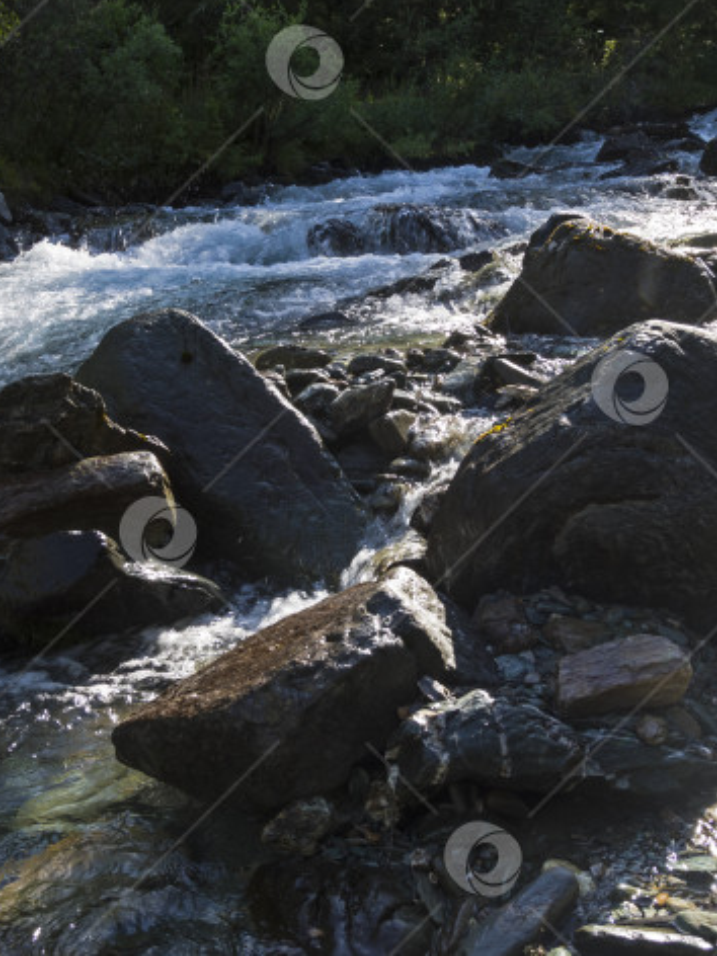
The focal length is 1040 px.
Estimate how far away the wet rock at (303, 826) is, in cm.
317.8
